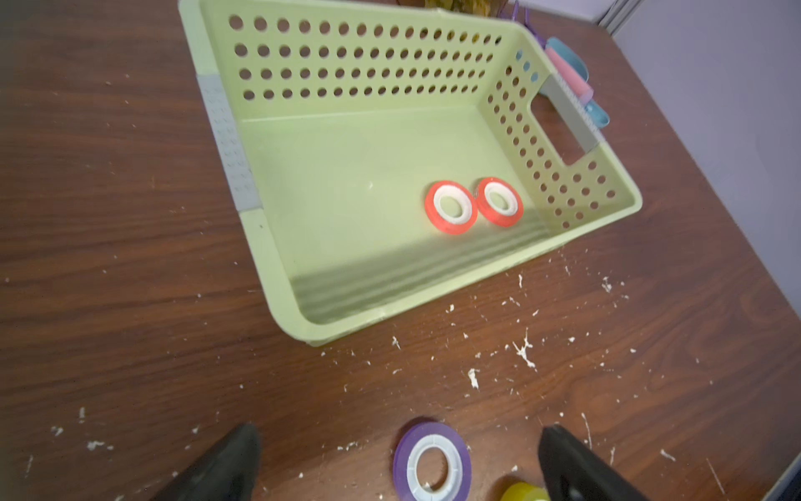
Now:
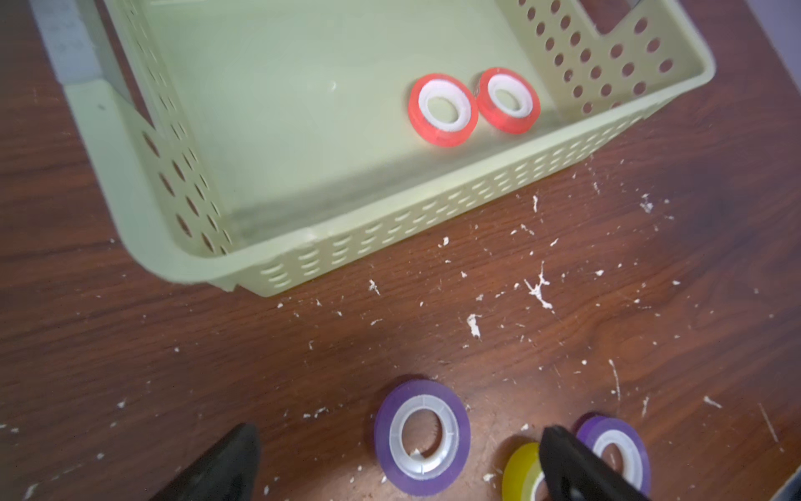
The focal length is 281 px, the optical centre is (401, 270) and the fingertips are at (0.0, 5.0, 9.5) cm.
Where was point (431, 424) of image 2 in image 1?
[439, 461]
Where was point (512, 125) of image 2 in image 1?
[502, 220]
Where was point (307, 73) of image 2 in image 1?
[350, 175]
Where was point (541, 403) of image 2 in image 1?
[527, 448]
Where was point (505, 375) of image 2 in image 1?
[498, 422]
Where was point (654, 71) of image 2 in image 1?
[603, 195]
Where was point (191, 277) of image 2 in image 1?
[310, 337]
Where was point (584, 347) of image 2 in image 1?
[561, 401]
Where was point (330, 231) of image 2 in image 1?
[394, 310]
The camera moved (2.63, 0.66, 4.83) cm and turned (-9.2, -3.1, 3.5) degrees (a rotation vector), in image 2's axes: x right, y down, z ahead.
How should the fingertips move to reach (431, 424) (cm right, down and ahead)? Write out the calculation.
In image 1: (439, 461)
Lens distortion: small
Corrected for the turn = (439, 461) rotated by (9.2, 3.1, -3.5) degrees = (460, 400)
Disparity in x = 460 - 431 = 29 px
Pixels from centre = 460 - 401 = 59 px
Depth = (focal length * move right - pixels from centre * move ahead) / disparity = (281 * 2.63 - 59 * 4.83) / 29 = (739.03 - 284.97) / 29 = 454.06 / 29 = 15.7 cm
Right of the camera ~ 1.7 cm
Down from the camera ~ 8.0 cm
From the fingertips = (right, down, depth) - fingertips = (1.7, 8.0, 15.7) - (0.0, 5.0, 9.5) = (1.7, 3.0, 6.2) cm
Between the fingers? no
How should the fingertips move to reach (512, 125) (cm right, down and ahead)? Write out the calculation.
In image 1: (502, 220)
Lens distortion: small, but non-square pixels can throw off triangulation
Depth by eye ~ 22.5 cm
Right of the camera ~ 8.9 cm
Down from the camera ~ -10.9 cm
From the fingertips = (right, down, depth) - fingertips = (8.9, -10.9, 22.5) - (0.0, 5.0, 9.5) = (8.9, -15.9, 13.0) cm
Between the fingers? no
